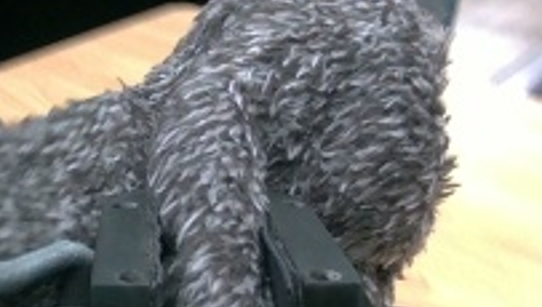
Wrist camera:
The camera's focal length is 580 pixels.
**Question:** Find the distance between the spot at (516,46) and the camera.
A: 180.7 inches B: 93.0 inches
**Answer:** B

**Question:** Pick the farther one: the spot at (335,268) or the spot at (407,225).
A: the spot at (335,268) B: the spot at (407,225)
**Answer:** B

**Question:** Tell me if the spot at (529,76) is nearer to the camera than 31 inches.
A: Yes B: No
**Answer:** B

**Question:** So how far away from us is the spot at (516,113) in this picture?
A: 12.5 inches B: 18.7 inches
**Answer:** B

**Question:** which one closer to camera, the spot at (20,278) or the spot at (401,212)?
A: the spot at (401,212) B: the spot at (20,278)
**Answer:** B

**Question:** Straight-line distance, the spot at (529,76) to the spot at (335,268)?
A: 144.9 inches B: 77.7 inches C: 41.6 inches
**Answer:** B

